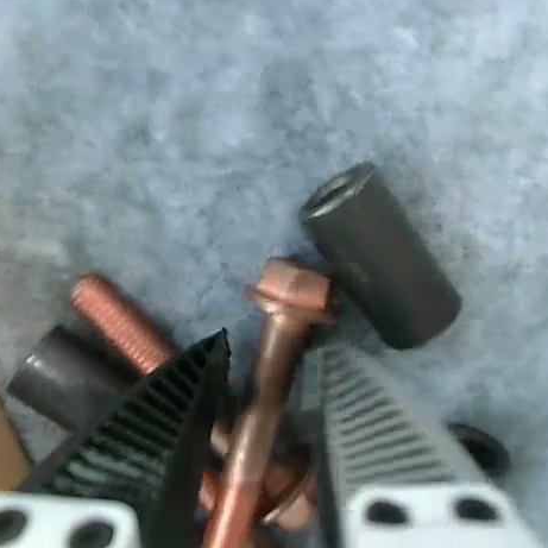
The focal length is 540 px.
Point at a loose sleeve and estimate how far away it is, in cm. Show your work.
Pixel: (379, 257)
Opposite edges: (329, 181), (431, 338)
Size in the image = √((431 - 329)² + (338 - 181)²) = 187 px
Physical size ≈ 3.6 cm
Distance from the camera = focal length · physical size / size in the image = 540 · 3.6 / 187 = 10.4 cm
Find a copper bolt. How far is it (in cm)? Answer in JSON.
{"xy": [290, 296], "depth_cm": 10.3}
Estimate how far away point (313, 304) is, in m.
0.104
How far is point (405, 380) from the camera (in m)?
0.124
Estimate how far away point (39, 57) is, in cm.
10.6
